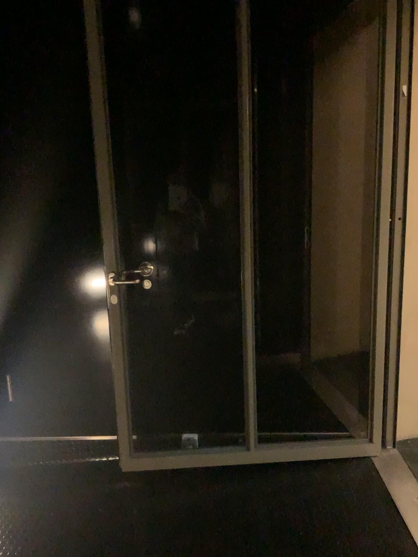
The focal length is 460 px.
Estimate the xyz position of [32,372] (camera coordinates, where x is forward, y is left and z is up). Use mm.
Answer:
(2648, 1003, -534)

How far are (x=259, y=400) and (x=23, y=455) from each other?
1417 millimetres

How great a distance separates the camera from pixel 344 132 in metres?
2.27

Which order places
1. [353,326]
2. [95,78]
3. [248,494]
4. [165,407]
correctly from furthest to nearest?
[165,407] > [353,326] > [248,494] > [95,78]

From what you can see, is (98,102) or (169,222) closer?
(98,102)

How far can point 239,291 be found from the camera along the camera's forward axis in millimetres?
2319

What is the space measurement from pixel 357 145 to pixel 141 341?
1512mm

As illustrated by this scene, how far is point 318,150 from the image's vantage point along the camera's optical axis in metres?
2.32

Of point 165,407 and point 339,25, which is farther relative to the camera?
point 165,407

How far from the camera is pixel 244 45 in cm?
208

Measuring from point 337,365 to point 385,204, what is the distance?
0.90 meters

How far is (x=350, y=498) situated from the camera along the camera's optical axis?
2.18m

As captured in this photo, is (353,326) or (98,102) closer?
(98,102)

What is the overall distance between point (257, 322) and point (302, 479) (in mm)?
815

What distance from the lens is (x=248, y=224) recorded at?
2.25 m

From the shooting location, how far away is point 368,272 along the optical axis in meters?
2.34

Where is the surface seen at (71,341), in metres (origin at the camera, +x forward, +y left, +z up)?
(2.59, 0.76, -0.35)

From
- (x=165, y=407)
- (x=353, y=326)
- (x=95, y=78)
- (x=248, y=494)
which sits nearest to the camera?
(x=95, y=78)

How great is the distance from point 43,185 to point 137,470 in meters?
1.59

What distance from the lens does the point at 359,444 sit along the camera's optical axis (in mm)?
2552

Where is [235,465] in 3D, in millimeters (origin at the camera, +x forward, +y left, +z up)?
(2492, -140, -1000)

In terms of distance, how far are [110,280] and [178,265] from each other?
15.1 inches

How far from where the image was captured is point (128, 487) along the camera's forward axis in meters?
2.41
